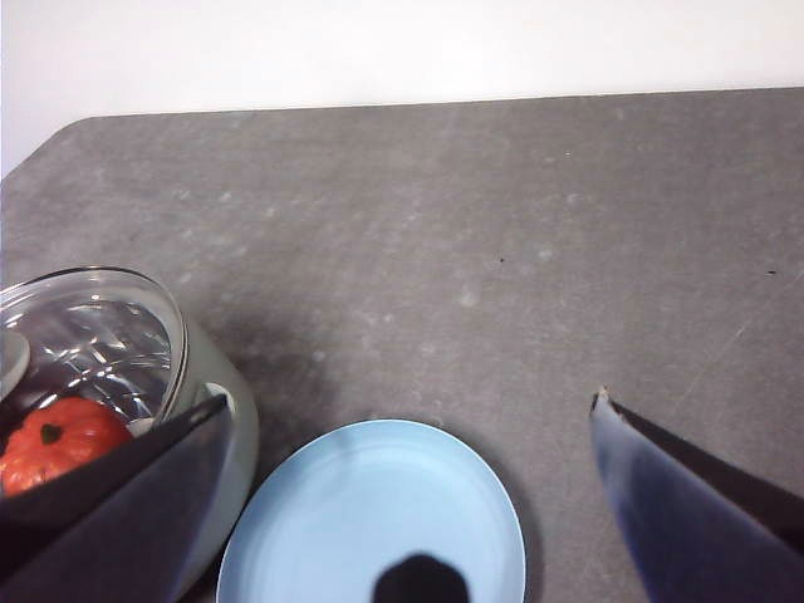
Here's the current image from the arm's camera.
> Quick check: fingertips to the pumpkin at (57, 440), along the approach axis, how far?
195 millimetres
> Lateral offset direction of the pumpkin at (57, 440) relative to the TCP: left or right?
Left
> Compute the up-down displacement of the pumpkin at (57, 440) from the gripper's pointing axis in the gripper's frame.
Down: 145 millimetres
